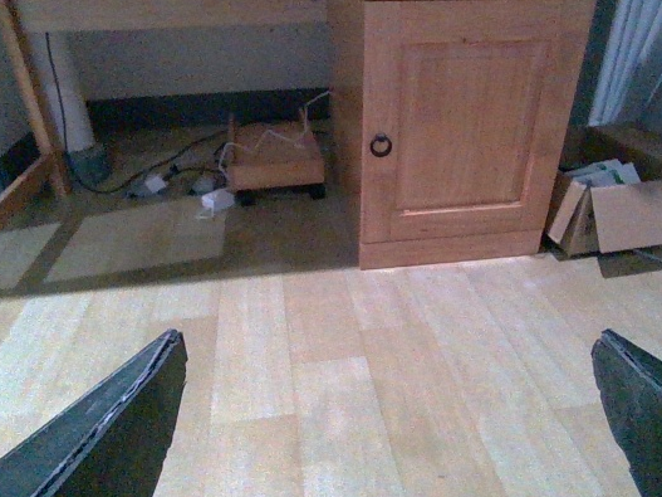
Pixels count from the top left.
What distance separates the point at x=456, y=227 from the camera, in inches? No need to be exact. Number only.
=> 41
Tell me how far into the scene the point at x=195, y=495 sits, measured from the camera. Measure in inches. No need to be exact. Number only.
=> 26
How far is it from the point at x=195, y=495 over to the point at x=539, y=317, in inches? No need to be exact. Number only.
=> 26
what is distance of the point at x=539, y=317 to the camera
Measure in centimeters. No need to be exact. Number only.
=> 92
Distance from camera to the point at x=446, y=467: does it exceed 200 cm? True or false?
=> false
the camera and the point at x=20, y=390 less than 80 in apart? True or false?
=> true
